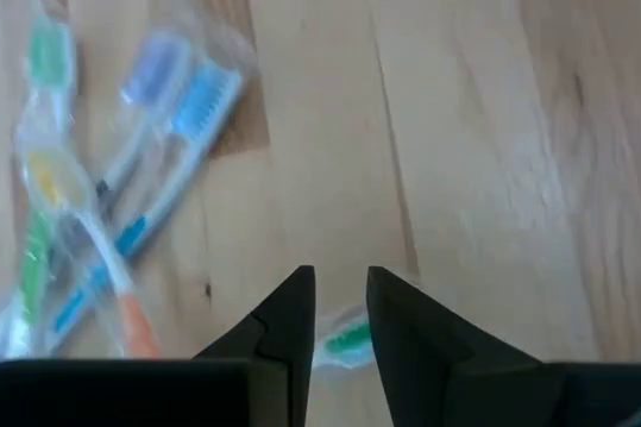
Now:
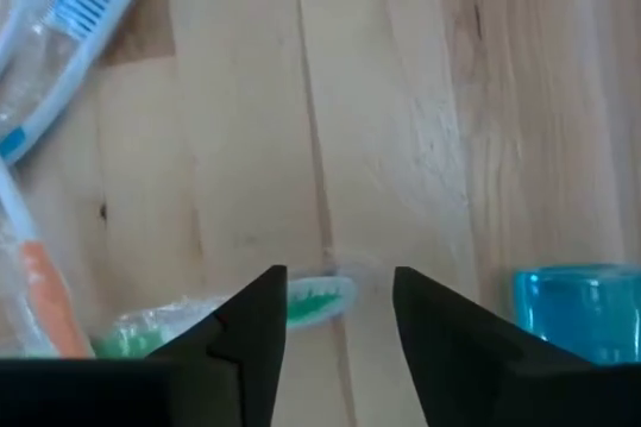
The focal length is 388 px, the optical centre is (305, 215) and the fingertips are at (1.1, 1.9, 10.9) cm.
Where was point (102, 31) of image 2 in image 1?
[209, 131]
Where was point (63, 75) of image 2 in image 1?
[177, 171]
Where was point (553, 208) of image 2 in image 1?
out of view
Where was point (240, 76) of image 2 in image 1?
[330, 159]
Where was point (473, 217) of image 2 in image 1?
[590, 293]
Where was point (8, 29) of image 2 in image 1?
[136, 137]
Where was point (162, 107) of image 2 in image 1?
[259, 193]
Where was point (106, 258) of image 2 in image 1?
[210, 331]
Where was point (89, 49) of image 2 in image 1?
[198, 147]
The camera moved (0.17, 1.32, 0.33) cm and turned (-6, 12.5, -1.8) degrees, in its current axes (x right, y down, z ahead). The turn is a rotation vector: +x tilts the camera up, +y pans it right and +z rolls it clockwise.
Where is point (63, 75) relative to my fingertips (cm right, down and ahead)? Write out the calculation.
Same point in image 1: (177, 171)
Lens distortion: small
Corrected for the turn = (177, 171) rotated by (6, -12.5, 1.8) degrees = (73, 116)
Parallax in y = 116 − 75 = 41 px
Pixels from centre = 116 − 215 = -99 px
Depth = (focal length × move down − pixels from centre × move ahead) ÷ parallax = (388 × 1.32 − (-99) × 0.33) ÷ 41 = (512.16 − (-32.67)) ÷ 41 = 544.83 ÷ 41 = 13.3 cm
Right of the camera = (x − centre x) × depth ÷ focal length = (63 − 305) × 13.3 ÷ 388 = -8.3 cm
Down from the camera = (y − centre y) × depth ÷ focal length = (75 − 215) × 13.3 ÷ 388 = -4.8 cm
From the fingertips = (right, down, depth) − fingertips = (-8.3, -4.8, 13.3) − (1.1, 1.9, 10.9) = (-9.4, -6.7, 2.4) cm
Would closing now pinch that exact spot? no
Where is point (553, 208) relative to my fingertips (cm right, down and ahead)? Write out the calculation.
Same point in image 1: out of view, so can't triangulate
Depth by eye ≈ 11.7 cm
Right of the camera = (x − centre x) × depth ÷ focal length = (553 − 305) × 11.7 ÷ 388 = 7.5 cm
Down from the camera = (y − centre y) × depth ÷ focal length = (208 − 215) × 11.7 ÷ 388 = -0.2 cm
From the fingertips = (right, down, depth) − fingertips = (7.5, -0.2, 11.7) − (1.1, 1.9, 10.9) = (6.4, -2.1, 0.8) cm
Would closing now pinch that exact spot? no
